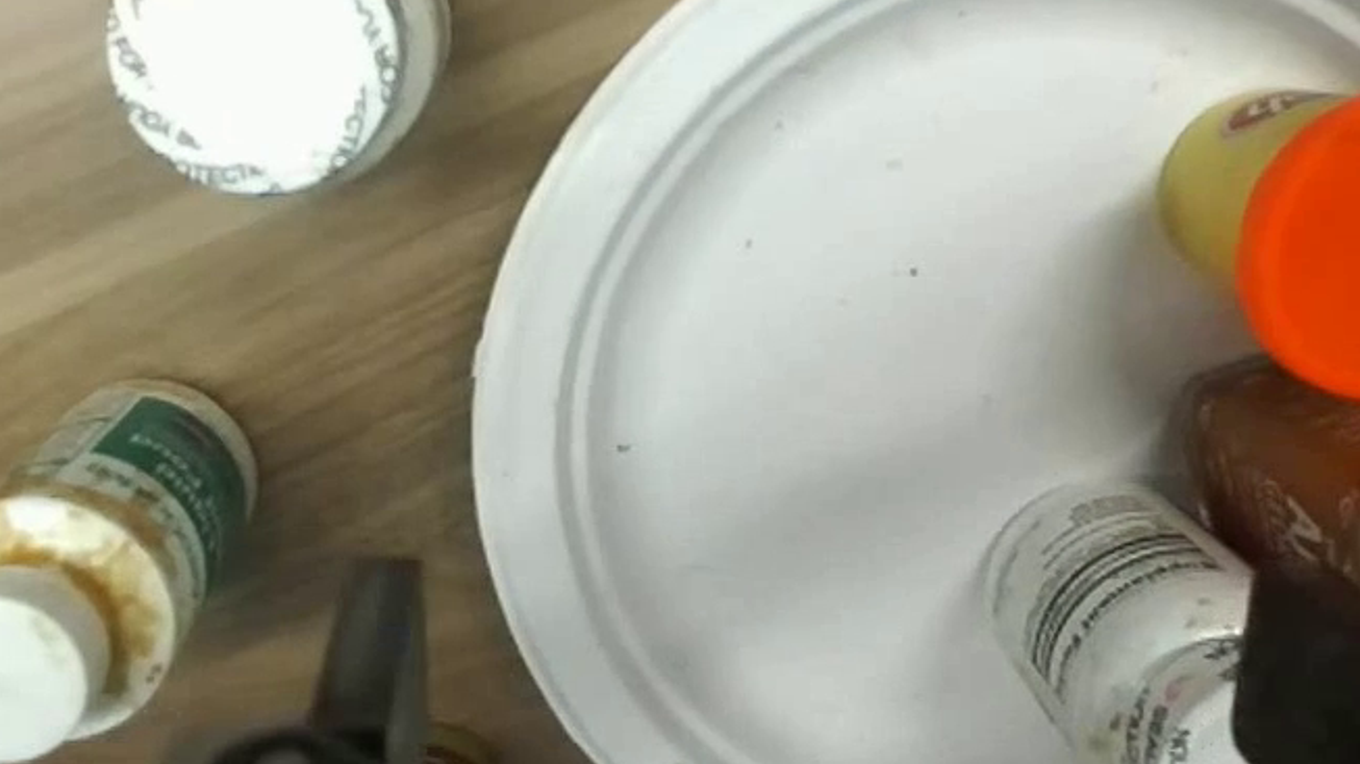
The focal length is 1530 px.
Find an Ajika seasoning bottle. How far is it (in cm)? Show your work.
Location: (67, 573)
Edge pixels: (1, 488), (165, 670)
Size in the image = sqrt((165 - 1)^2 + (670 - 488)^2) = 245 px
Physical size: about 3.8 cm
Distance = focal length * physical size / size in the image = 1530 * 3.8 / 245 = 23.7 cm
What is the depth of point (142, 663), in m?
0.239
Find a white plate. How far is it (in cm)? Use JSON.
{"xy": [852, 317], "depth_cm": 29.9}
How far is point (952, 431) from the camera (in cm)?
30.7
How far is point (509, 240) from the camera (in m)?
0.296
